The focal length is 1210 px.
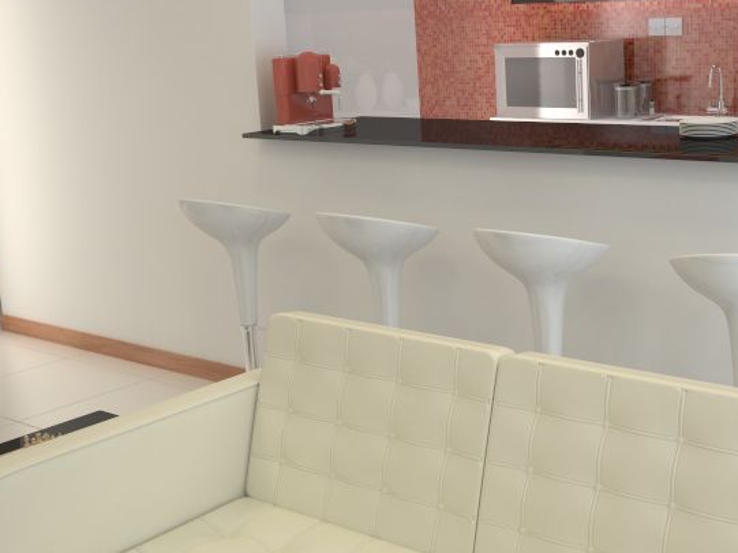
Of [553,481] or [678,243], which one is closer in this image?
[553,481]

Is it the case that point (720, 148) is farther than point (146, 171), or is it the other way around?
point (146, 171)

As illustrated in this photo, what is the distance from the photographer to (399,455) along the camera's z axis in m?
2.95

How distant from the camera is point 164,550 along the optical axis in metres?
3.05

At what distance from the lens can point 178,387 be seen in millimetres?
5839

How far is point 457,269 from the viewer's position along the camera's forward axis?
4.69 m

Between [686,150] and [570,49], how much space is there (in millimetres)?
3497

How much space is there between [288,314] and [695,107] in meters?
4.67

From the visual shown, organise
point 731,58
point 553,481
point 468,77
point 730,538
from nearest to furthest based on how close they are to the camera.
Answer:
point 730,538, point 553,481, point 731,58, point 468,77

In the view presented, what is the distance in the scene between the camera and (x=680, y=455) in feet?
8.02

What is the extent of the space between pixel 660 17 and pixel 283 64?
10.4 ft

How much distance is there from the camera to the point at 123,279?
6.25 m

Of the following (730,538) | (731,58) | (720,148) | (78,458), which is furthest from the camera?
(731,58)

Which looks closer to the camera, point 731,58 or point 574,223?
point 574,223

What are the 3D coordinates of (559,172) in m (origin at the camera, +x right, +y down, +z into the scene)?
(0.68, -0.37, 4.25)

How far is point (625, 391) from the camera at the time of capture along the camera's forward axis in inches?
99.8

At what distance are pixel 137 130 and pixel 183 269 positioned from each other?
705mm

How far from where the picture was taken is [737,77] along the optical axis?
7.00 m

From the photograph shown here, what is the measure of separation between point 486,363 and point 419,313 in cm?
208

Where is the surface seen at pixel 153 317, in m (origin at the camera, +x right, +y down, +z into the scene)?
(-1.06, 0.20, 6.14)

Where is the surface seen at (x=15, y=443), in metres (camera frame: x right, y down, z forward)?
(-1.11, 0.52, 3.97)

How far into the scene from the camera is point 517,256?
12.4 feet

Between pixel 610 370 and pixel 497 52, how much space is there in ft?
17.3
